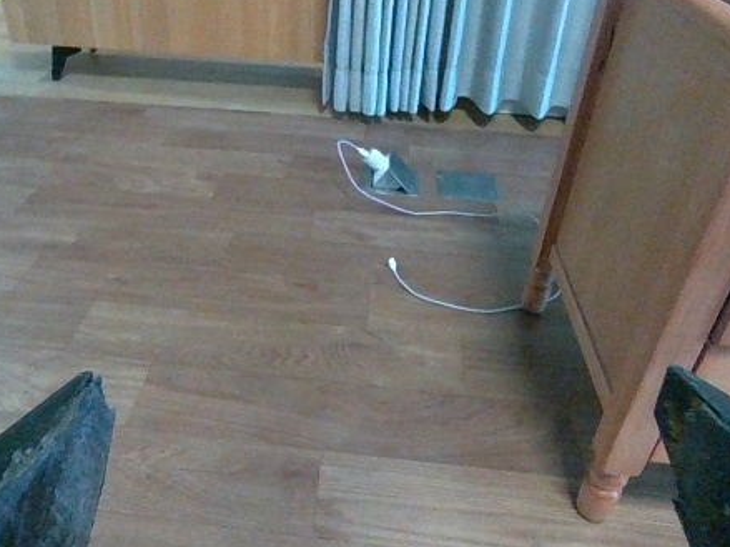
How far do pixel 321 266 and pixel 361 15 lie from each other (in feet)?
2.34

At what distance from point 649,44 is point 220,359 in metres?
0.64

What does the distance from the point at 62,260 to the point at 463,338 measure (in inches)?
26.03

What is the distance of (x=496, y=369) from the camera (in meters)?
0.94

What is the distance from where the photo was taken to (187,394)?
85.1 centimetres

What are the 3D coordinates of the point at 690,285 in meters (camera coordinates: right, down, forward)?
(0.255, 0.009, 0.541)

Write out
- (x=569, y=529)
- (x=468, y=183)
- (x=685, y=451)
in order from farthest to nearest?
(x=468, y=183)
(x=569, y=529)
(x=685, y=451)

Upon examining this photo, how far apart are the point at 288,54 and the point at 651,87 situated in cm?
121.5

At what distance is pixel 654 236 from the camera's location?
61.0cm

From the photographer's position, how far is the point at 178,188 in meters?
1.30

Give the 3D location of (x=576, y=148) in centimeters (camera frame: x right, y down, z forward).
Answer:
(27.0, -16.1, 87.6)

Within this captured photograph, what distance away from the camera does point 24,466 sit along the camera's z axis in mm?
74

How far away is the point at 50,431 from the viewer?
0.08m

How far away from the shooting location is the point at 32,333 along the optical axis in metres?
0.92

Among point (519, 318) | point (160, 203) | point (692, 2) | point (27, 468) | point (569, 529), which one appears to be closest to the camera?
point (27, 468)

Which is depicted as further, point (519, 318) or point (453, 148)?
point (453, 148)

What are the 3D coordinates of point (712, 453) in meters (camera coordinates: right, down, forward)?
(0.045, 0.024, 0.090)

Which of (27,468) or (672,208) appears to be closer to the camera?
(27,468)

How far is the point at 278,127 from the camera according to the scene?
1583 mm

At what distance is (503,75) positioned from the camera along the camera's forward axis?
1668 mm

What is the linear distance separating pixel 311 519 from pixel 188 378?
0.896ft

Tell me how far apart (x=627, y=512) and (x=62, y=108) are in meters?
1.49

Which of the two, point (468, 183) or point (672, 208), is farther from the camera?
point (468, 183)
